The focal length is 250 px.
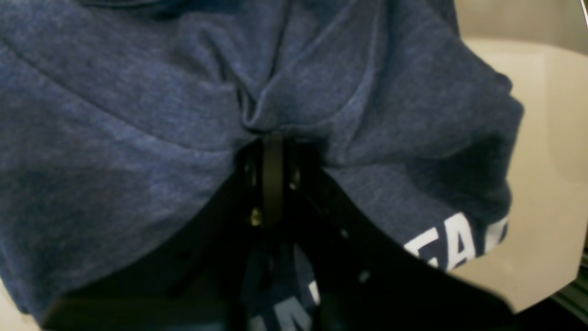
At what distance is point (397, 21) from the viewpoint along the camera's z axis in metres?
0.108

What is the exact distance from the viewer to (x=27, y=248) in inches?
3.89

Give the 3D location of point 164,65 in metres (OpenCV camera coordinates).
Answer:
(-0.050, -0.039, 0.096)

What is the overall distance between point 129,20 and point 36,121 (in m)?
0.051

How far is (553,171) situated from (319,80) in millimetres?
176

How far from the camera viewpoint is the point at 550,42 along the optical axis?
140mm

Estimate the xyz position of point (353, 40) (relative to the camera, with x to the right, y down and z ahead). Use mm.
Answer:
(25, -53, 105)

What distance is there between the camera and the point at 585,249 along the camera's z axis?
188 millimetres

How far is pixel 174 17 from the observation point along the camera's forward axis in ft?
0.312

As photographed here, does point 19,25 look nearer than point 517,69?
Yes

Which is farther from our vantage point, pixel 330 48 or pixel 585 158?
pixel 585 158

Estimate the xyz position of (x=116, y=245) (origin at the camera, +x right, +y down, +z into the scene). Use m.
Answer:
(-0.078, 0.035, 0.109)

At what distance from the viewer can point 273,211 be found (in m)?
0.093

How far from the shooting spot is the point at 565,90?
15.0 cm

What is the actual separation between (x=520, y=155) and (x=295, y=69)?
0.503 ft

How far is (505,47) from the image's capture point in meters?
0.136

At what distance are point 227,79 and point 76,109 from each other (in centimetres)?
5.8

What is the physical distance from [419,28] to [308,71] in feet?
0.171

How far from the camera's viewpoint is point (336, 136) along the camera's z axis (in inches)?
4.32
